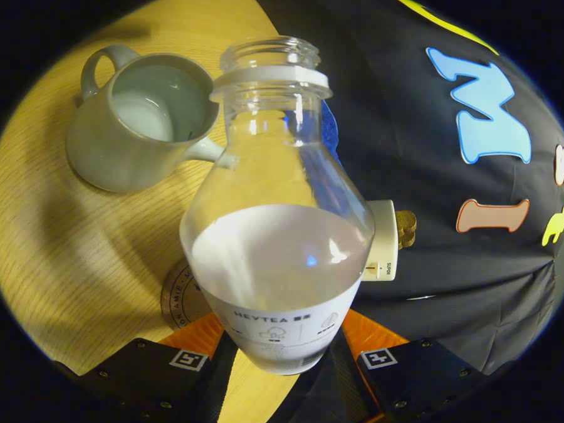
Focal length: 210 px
**Give me the depth of the spot at pixel column 389, row 334.**
79 mm

**In this picture, how far from the camera is the spot at pixel column 408, row 193?**
405 mm

**Between the spot at pixel column 387, row 179 and the spot at pixel column 391, row 318, which is further from where the shot was taken?**
the spot at pixel column 391, row 318

**Which lies at the greater depth: the spot at pixel column 443, row 219 or the spot at pixel column 401, row 268?**
the spot at pixel column 401, row 268

**Roughly how far is the spot at pixel column 443, row 219 from the spot at pixel column 387, row 179 in the actual scene?**
204 mm

**what is distance of the spot at pixel column 438, row 140 to the camera**
301 mm

